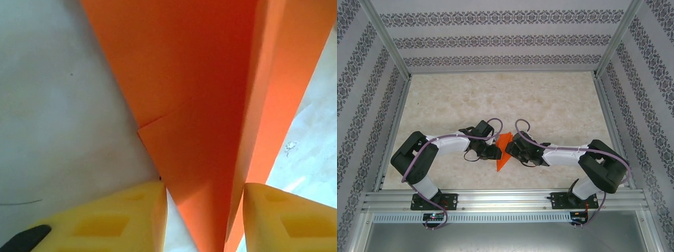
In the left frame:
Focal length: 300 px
* **remaining stroke from the gripper tips to the plane @ column 194, row 40:** 0.3 in
* **Image up/down needed from the gripper's centerline for the plane @ column 194, row 40:** Up
